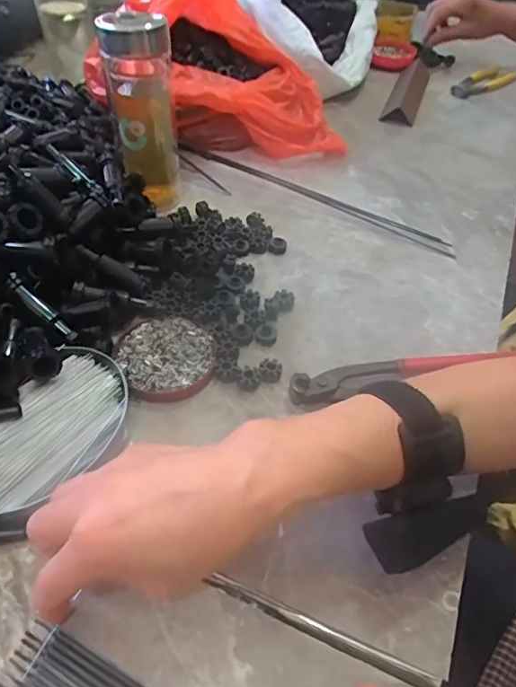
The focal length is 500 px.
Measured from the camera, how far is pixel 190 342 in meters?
0.415

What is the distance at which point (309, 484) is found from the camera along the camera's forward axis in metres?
0.249

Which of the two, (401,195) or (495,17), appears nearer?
(401,195)

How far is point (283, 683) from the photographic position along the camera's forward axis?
0.882 ft

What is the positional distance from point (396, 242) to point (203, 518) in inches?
15.61

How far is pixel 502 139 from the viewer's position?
2.292ft

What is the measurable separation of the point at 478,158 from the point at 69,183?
52.7 cm

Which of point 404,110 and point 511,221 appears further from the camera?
point 404,110

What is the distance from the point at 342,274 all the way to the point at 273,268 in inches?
2.75

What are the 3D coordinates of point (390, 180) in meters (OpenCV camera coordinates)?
(0.169, -0.208, 0.637)

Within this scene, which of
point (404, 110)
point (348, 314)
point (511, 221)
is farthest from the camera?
point (404, 110)

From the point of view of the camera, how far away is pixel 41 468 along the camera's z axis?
323mm

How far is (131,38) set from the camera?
433mm

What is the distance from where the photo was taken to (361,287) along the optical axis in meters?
0.490

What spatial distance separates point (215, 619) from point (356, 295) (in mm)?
310

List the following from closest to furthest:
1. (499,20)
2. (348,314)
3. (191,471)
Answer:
1. (191,471)
2. (348,314)
3. (499,20)

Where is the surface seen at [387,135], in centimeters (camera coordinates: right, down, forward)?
(17.8, -28.8, 69.2)

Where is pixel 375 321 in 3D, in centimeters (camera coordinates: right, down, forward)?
(10.9, -2.0, 46.3)

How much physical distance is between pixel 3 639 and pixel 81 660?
0.046 m

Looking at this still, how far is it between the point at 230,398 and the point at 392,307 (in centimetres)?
18.8

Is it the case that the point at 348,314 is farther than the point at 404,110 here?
No

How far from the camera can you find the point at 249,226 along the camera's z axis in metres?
0.525

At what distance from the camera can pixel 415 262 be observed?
519 mm
